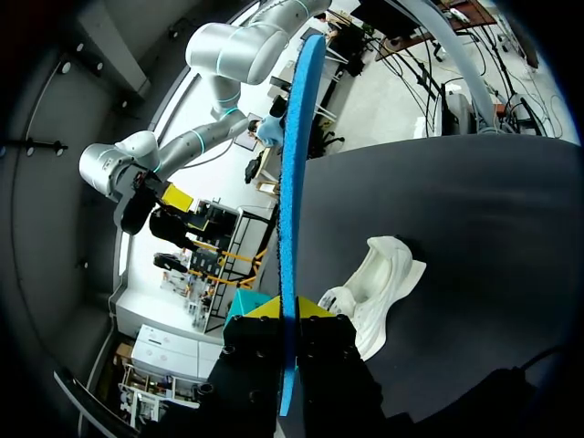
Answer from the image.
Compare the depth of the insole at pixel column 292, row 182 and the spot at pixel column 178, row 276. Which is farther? The spot at pixel column 178, row 276.
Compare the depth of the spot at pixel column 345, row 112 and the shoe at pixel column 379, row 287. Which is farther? The spot at pixel column 345, row 112.
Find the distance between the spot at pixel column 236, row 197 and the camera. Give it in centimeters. 309.5 cm.
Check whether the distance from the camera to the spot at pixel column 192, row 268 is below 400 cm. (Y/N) Y.
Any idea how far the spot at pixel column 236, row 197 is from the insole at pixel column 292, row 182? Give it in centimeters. 318.4 cm.
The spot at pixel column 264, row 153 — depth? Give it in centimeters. 271.0 cm.
